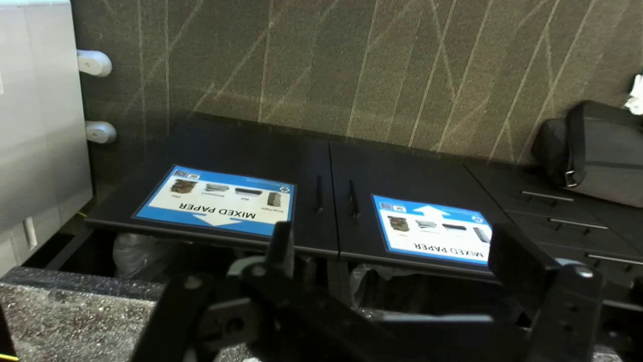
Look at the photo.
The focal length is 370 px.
> Pick the farther one: the spot at pixel (38,270) or the spot at pixel (462,72).
the spot at pixel (462,72)
> Tell me the distance between the camera and the spot at pixel (127,59).
46.5 inches
> State how much farther from the camera the spot at pixel (167,122) is than the spot at pixel (401,222).
18.5 inches
> Estimate depth: the spot at pixel (453,174).
44.4 inches
> From the camera, how far is the spot at pixel (445,33)?
43.7 inches
